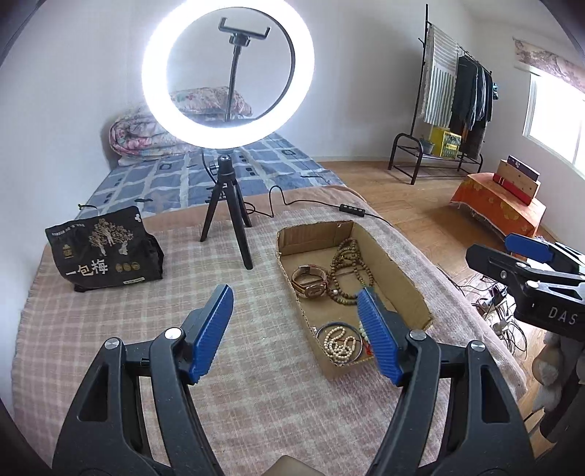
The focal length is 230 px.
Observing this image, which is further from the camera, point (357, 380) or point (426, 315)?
point (426, 315)

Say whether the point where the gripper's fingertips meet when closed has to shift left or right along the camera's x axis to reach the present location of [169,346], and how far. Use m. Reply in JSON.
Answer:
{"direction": "left", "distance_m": 0.045}

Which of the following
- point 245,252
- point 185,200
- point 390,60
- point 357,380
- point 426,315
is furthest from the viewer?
point 390,60

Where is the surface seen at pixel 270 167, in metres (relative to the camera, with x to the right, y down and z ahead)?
(-0.092, -0.247, 0.862)

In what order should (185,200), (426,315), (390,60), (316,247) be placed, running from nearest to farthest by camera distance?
(426,315)
(316,247)
(185,200)
(390,60)

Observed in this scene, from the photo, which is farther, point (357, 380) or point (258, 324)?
point (258, 324)

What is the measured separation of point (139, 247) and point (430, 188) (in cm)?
203.9

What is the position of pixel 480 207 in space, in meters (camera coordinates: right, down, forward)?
(1.327, -0.164, 1.179)

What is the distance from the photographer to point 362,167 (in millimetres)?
1885

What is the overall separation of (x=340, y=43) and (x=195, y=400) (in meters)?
2.07

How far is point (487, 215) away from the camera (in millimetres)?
1140

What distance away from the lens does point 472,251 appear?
0.400 ft

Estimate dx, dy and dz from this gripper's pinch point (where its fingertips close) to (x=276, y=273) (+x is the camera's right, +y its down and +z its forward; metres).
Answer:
(-0.031, 0.043, 0.271)

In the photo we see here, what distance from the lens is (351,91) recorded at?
158.9 centimetres

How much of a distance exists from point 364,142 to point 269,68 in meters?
1.10

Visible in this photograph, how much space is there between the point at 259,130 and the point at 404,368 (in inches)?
13.87

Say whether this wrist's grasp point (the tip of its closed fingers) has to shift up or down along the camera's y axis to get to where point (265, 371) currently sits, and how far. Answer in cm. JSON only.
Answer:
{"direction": "down", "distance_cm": 15.1}

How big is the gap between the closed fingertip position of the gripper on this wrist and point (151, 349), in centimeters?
8.6

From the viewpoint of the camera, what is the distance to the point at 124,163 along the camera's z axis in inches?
34.05

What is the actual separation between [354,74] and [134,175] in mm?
1753

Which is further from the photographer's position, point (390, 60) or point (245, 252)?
point (390, 60)

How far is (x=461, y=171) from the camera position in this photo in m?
2.34

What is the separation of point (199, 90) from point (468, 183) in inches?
70.66

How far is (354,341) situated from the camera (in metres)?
0.29

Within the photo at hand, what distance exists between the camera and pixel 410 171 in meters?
1.93

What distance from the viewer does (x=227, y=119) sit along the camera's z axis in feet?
1.00

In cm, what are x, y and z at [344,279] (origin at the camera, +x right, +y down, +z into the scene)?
(9.1, 8.8, 39.1)
